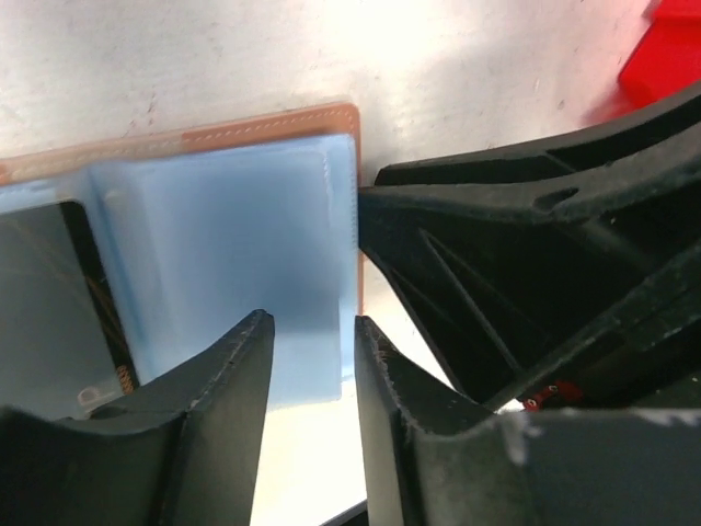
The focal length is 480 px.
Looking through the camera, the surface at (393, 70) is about 16.2 cm away.
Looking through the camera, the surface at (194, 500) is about 7.0 cm away.
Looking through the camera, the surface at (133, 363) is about 14.8 cm away.
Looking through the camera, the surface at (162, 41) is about 12.2 cm away.
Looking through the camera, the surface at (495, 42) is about 18.0 cm away.
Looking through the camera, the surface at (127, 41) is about 11.7 cm away.
